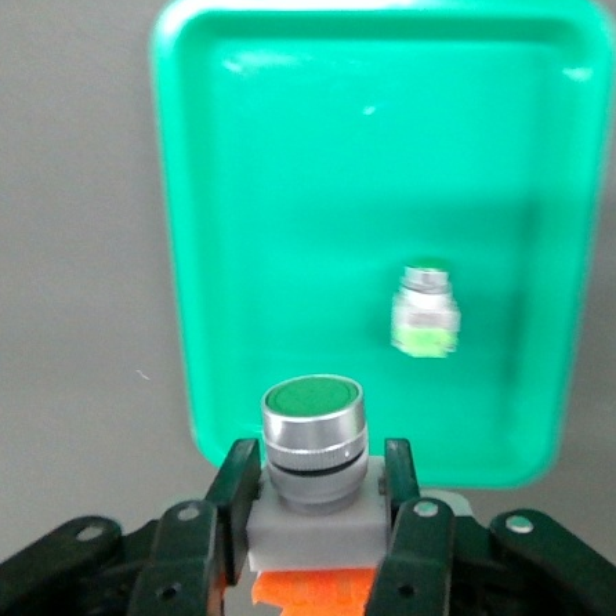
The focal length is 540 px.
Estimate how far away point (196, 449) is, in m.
0.434
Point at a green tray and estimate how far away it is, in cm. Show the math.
Position in the image: (354, 133)
Endpoints: (171, 235), (591, 239)
Apparent size = sqrt((591 - 171)^2 + (239 - 235)^2) = 420 px
Physical size: about 26.5 cm
Depth = focal length * physical size / apparent size = 540 * 26.5 / 420 = 34.1 cm
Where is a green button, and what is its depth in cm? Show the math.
Position in the image: (311, 395)
Endpoints: (267, 396), (357, 396)
Apparent size = 357 - 267 = 90 px
Physical size: about 2.4 cm
Depth = focal length * physical size / apparent size = 540 * 2.4 / 90 = 14.4 cm
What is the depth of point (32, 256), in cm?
38.2
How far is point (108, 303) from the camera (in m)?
0.392
